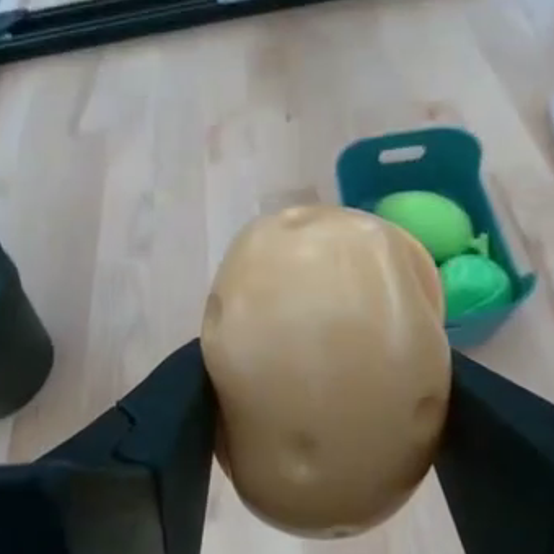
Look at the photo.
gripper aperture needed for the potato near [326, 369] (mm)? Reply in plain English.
Just about 39mm.
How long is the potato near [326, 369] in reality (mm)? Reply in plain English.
I'd put the potato near [326, 369] at 55mm.
